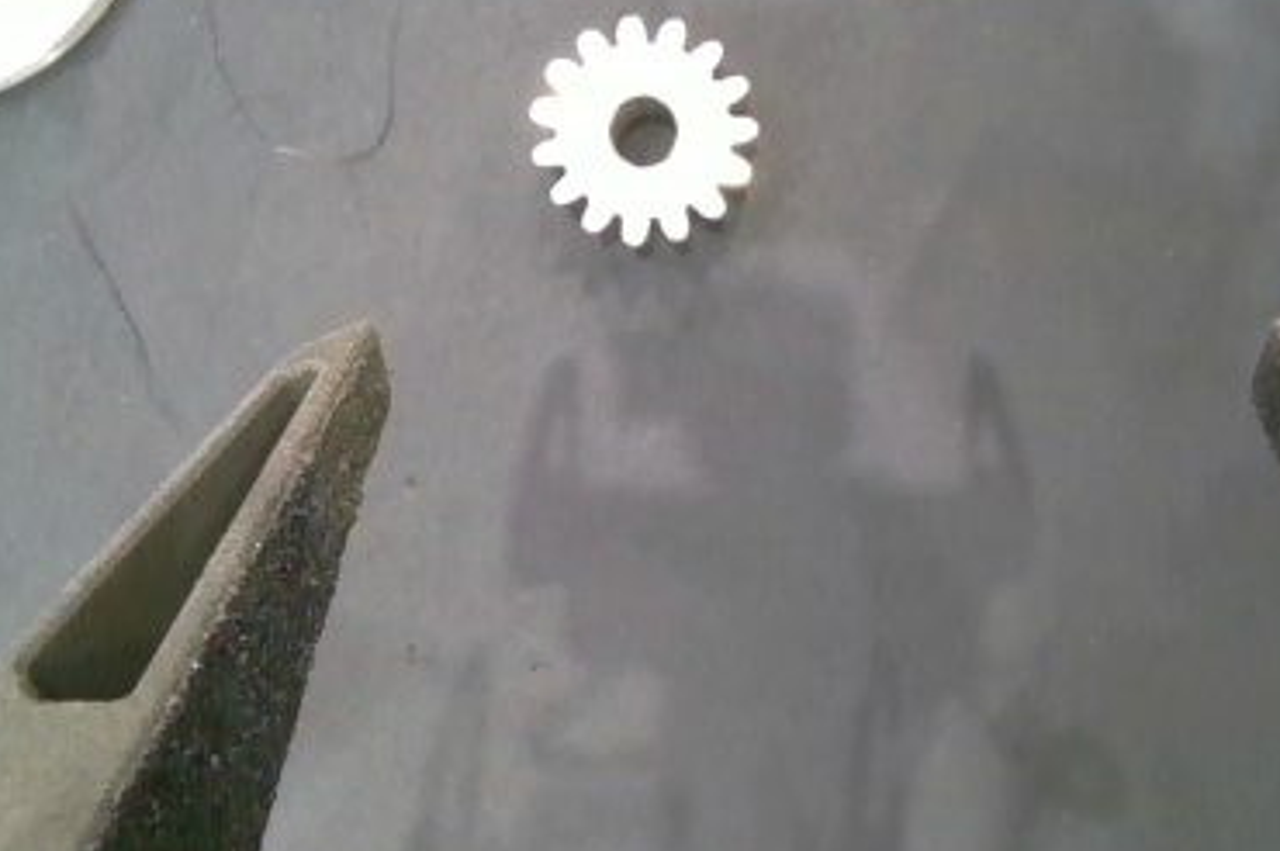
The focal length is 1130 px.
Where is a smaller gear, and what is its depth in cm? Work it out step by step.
Position in the image: (645, 119)
Edges: (600, 34), (689, 229)
Size in pixels = √((689 - 600)² + (229 - 34)²) = 214 px
Real size ≈ 4.7 cm
Distance = focal length × real size / size in pixels = 1130 × 4.7 / 214 = 24.8 cm
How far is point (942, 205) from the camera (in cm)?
27.8
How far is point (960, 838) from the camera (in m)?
0.294
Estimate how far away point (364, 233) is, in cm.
28.2
